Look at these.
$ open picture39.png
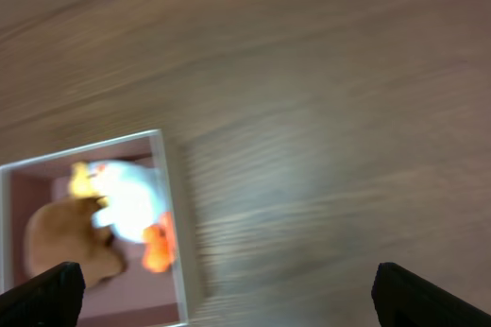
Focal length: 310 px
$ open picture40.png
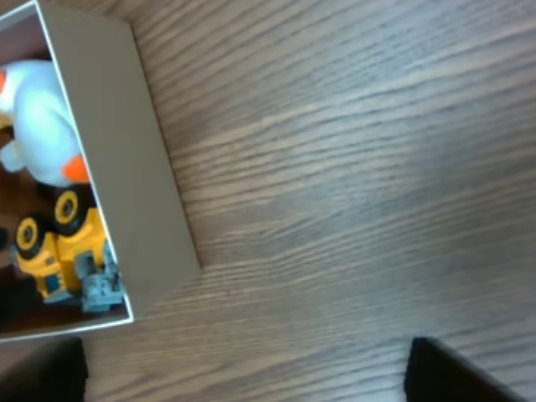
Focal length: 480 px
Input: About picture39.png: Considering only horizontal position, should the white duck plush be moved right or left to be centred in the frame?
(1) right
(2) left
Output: (1)
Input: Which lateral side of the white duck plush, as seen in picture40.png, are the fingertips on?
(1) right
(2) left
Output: (1)
